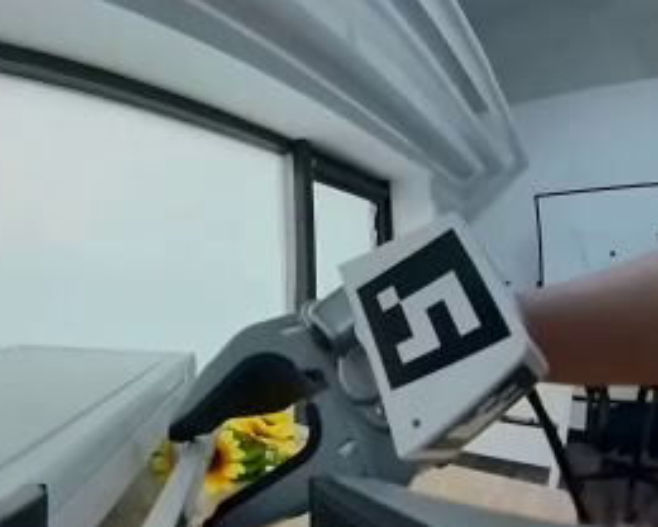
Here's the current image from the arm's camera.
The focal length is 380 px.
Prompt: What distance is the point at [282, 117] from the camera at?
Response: Approximately 150.7 centimetres.

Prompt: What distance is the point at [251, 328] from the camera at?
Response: Approximately 23.4 centimetres.

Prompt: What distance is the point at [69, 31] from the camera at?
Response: Approximately 74.5 centimetres.

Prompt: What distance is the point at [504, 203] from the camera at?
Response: Approximately 282.7 centimetres.

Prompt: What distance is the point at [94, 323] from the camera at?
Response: Approximately 94.9 centimetres.

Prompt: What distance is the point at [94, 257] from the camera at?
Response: Approximately 96.0 centimetres.

